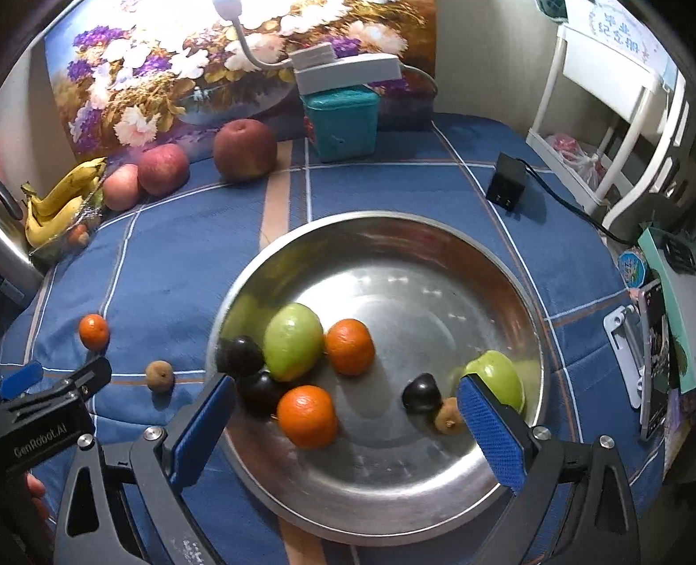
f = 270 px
Q: Checking: how far is the steel basin at (511, 282) from the steel bowl at (390, 225)?
a) 7 cm
b) 5 cm
c) 4 cm
d) 11 cm
A: d
Q: Is the steel bowl at (390, 225) nearer to the point the photo was taken from than the steel basin at (511, 282)?
a) No
b) Yes
A: a
Q: Please determine whether the small brown fruit at (160, 374) is closer to the camera than the spot at pixel (464, 227).
a) Yes
b) No
A: a
Q: Tell me how far it is between the spot at pixel (331, 240) and the small brown fruit at (160, 374).
a) 9 cm
b) 17 cm
c) 12 cm
d) 25 cm
A: b
